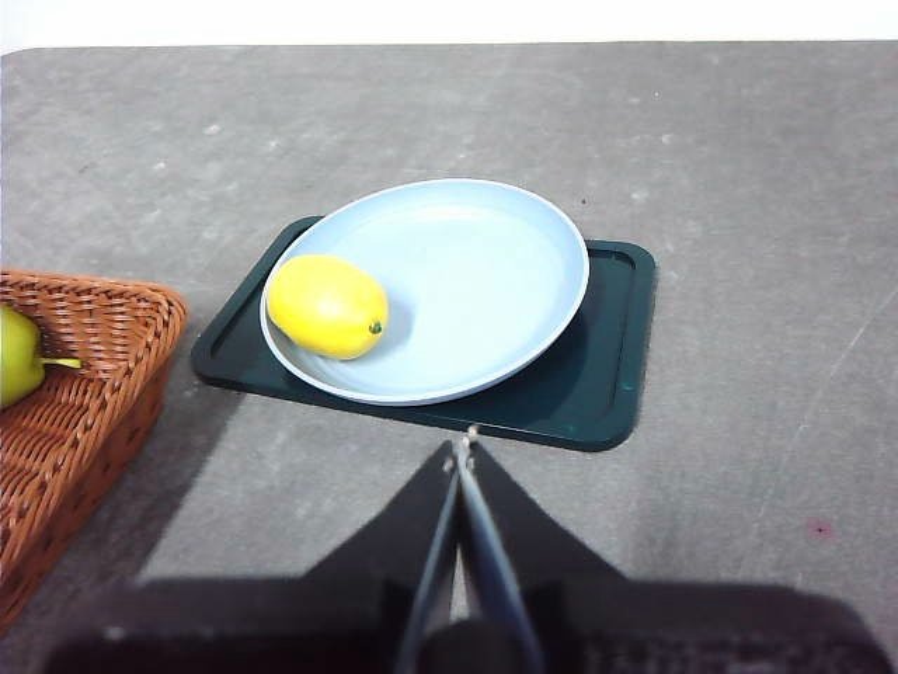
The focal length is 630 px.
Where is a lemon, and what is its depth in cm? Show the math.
Position in the image: (326, 302)
Endpoints: (273, 278), (382, 333)
Size in the image = sqrt((382 - 273)^2 + (333 - 278)^2) = 122 px
Real size ≈ 7.0 cm
Depth = focal length * real size / size in the image = 630 * 7.0 / 122 = 36.1 cm
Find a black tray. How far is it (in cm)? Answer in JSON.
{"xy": [571, 399], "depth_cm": 33.8}
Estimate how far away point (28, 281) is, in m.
0.363
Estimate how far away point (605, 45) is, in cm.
66.2
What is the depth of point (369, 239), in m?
0.439
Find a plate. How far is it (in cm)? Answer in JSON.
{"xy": [479, 263], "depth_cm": 41.6}
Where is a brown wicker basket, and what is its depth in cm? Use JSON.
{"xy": [76, 431], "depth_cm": 28.5}
